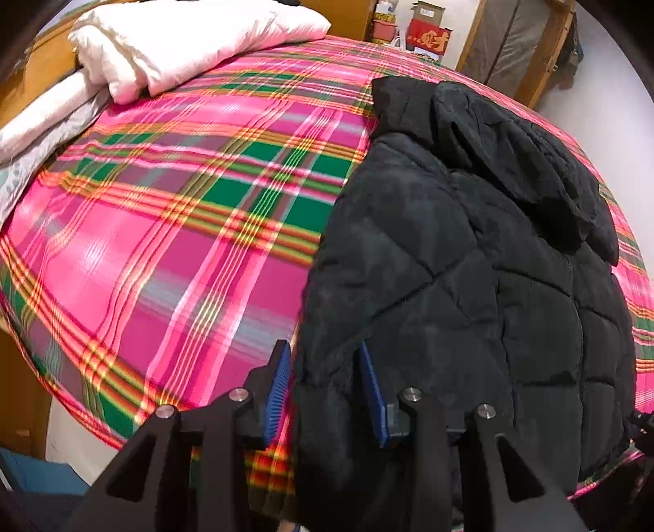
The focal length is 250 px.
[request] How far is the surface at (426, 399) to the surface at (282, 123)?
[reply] Roughly 32.3cm.
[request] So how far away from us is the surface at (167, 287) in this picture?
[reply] Roughly 15.2cm.
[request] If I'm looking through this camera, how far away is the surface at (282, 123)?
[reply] Roughly 27.2cm.
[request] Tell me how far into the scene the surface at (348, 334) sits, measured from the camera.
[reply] Roughly 12.2cm.
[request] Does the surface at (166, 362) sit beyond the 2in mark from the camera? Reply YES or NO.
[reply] YES.
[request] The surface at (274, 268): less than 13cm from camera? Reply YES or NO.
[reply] NO.
